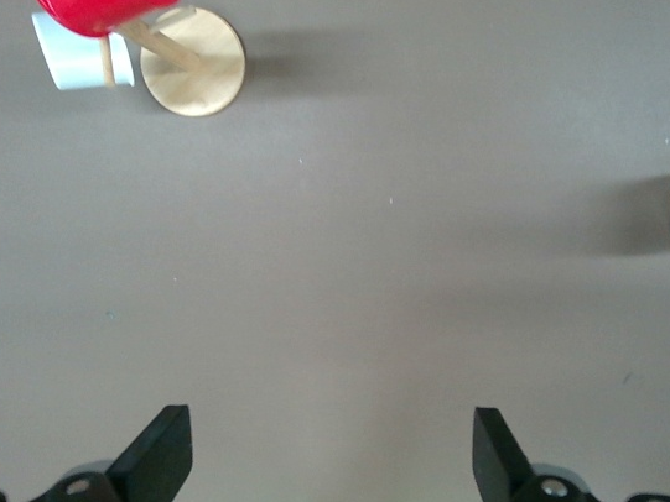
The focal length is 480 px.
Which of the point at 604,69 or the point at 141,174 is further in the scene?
the point at 141,174

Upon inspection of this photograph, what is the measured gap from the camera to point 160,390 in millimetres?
675

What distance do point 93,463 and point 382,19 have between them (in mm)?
721

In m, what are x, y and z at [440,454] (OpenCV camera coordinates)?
(0.147, 0.284, 0.656)

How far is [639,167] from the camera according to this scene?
56.8 cm

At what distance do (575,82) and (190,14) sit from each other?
1.456 ft

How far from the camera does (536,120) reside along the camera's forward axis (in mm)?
570

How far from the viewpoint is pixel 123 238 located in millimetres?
642

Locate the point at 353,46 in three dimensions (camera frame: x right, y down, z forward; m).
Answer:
(0.023, -0.246, 0.575)

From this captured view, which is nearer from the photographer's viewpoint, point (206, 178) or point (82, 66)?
point (82, 66)

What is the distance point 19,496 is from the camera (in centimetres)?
72.4

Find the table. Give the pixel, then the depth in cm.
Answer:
[330, 442], 66.7 cm

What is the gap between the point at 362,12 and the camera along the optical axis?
1.863ft

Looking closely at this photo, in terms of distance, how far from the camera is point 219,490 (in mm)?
694

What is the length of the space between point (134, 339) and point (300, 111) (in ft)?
1.24

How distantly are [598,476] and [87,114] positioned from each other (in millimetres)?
835

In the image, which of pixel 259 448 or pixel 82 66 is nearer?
pixel 82 66

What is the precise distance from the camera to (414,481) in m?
0.67
